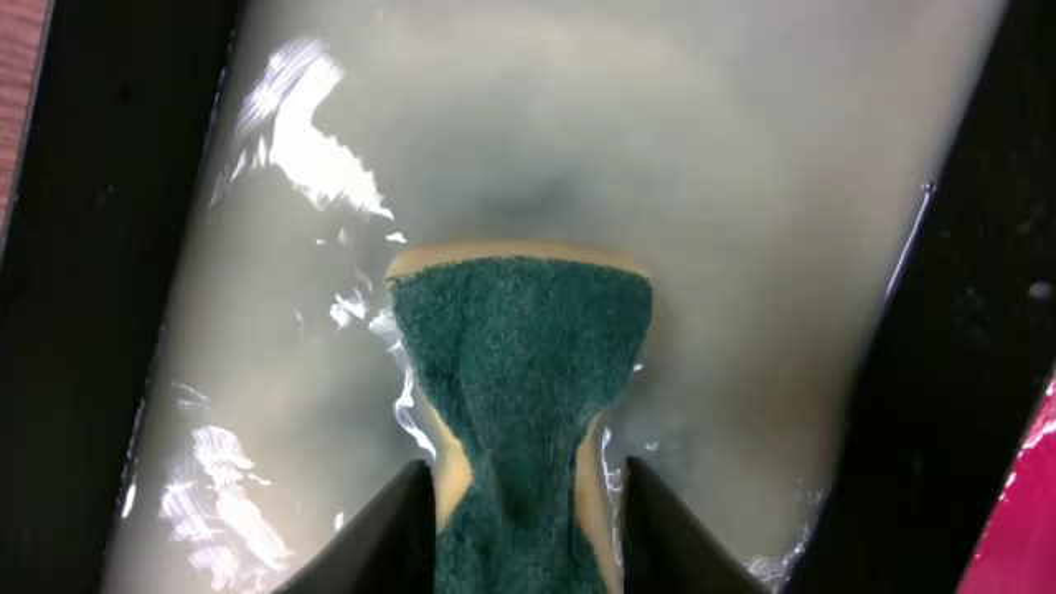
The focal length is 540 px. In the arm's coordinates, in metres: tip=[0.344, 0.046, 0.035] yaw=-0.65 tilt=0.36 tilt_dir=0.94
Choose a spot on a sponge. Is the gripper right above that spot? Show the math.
Sponge: pixel (522, 312)
Where the gripper would land: (524, 483)
Gap right in the image ≈ -0.001 m
Gap up in the image ≈ 0.031 m
Image right, in the arm's axes = (cos(yaw), sin(yaw)) = (cos(-0.65), sin(-0.65)) = (0.796, -0.605)
Image up, in the arm's axes = (-sin(yaw), cos(yaw)) = (0.605, 0.796)
Move = gap right × image right + gap up × image up = -0.001 × (0.796, -0.605) + 0.031 × (0.605, 0.796) = (0.018, 0.025) m
Target = tip + move = (0.344, 0.046) + (0.018, 0.025) = (0.362, 0.071) m
Distance to move = √(0.018² + 0.025²) = 0.031 m
Lined up (within 0.02 m)? 0.031 ≥ 0.02, so no
